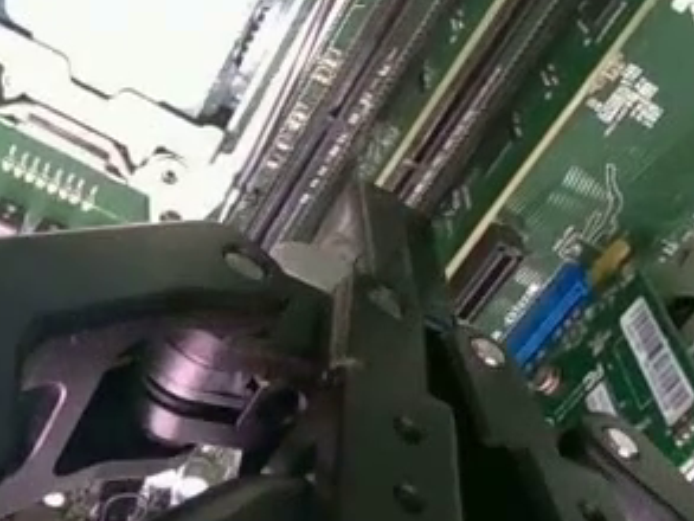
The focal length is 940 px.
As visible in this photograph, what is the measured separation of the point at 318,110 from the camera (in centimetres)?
20.0

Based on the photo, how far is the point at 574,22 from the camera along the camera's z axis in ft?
0.60

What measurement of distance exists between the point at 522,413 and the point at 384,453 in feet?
0.12

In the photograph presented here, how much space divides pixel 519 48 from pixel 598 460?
9.7 centimetres

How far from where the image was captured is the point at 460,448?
0.376 feet

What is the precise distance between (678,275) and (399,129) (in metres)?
0.06

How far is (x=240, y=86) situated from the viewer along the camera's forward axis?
0.19 metres

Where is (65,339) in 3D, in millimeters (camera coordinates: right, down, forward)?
(-28, 8, 92)

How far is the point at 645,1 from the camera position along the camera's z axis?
6.29 inches

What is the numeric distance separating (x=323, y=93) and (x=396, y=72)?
16 millimetres

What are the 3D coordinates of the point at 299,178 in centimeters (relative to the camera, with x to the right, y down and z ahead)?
(-1.1, -1.8, 20.7)

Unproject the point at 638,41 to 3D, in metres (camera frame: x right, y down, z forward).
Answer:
(0.059, -0.044, 0.193)

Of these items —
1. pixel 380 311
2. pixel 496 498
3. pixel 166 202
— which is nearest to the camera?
pixel 496 498

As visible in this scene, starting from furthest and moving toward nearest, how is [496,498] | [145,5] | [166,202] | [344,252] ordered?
[166,202]
[145,5]
[344,252]
[496,498]

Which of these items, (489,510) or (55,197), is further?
(55,197)

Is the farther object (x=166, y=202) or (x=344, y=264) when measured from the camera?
(x=166, y=202)

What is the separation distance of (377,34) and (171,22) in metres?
0.04

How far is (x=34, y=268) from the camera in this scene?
9.6 centimetres

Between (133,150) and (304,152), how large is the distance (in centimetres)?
3.7

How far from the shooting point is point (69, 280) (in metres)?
0.10

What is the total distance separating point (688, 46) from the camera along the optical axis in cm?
19.3

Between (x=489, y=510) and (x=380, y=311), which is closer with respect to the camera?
(x=489, y=510)

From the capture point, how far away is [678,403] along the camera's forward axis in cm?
16.3
